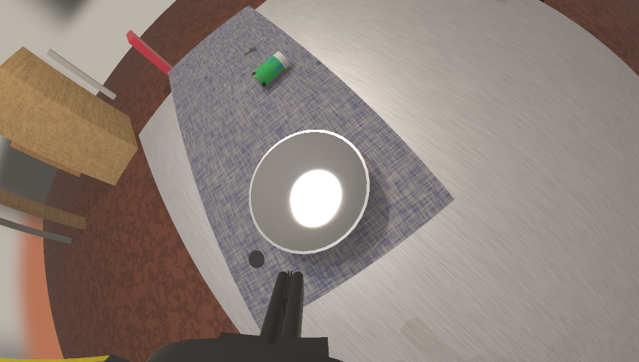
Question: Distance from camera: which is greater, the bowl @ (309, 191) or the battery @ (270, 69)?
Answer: The battery.

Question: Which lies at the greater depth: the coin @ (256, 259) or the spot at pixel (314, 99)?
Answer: The spot at pixel (314, 99).

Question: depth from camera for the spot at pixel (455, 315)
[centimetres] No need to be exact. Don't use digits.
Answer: Twenty-two centimetres.

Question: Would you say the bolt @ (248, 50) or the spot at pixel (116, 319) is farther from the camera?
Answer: The spot at pixel (116, 319).

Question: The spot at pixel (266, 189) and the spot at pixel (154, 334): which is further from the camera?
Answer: The spot at pixel (154, 334).

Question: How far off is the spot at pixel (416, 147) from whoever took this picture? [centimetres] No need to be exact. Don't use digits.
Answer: Twenty-nine centimetres.

